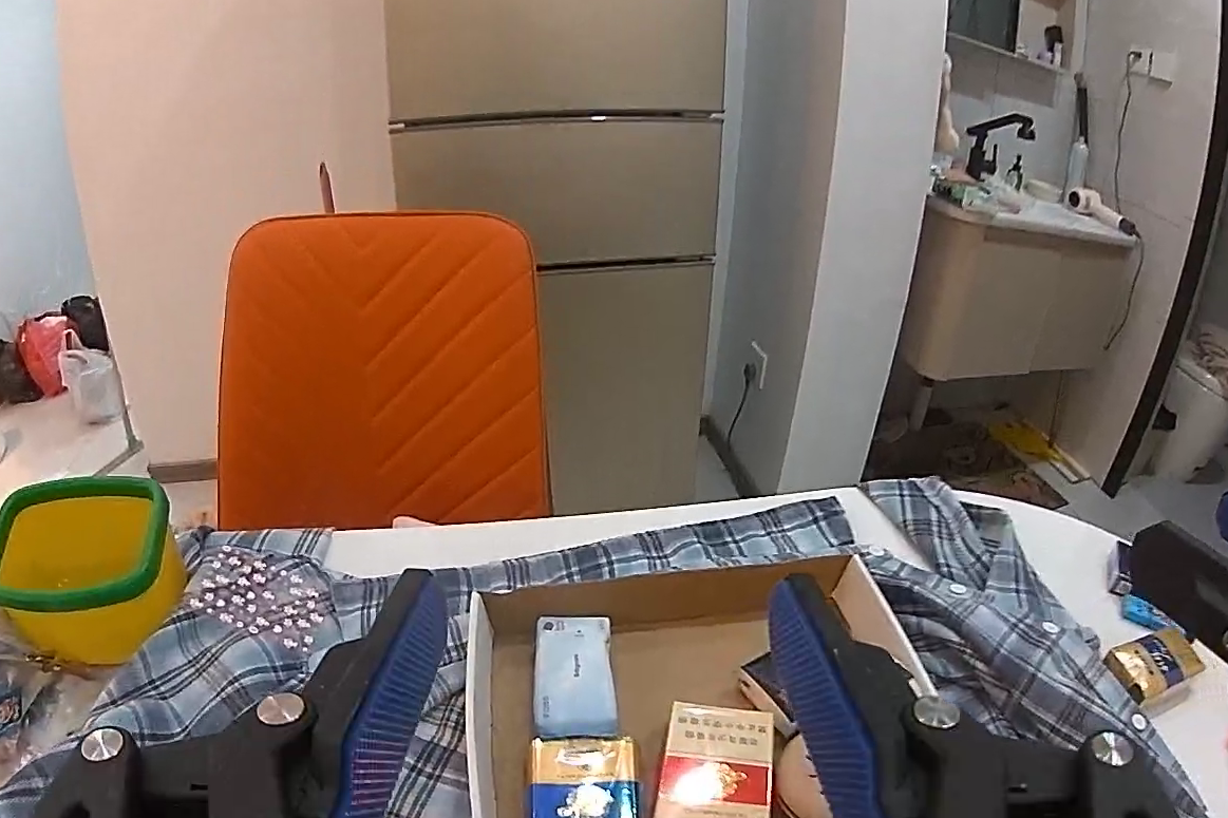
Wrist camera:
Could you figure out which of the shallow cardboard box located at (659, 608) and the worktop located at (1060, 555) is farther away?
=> worktop
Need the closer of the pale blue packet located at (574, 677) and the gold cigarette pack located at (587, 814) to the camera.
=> gold cigarette pack
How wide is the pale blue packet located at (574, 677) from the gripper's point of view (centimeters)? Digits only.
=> 4.3
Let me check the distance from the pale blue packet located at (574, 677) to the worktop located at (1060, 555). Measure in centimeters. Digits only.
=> 41.8
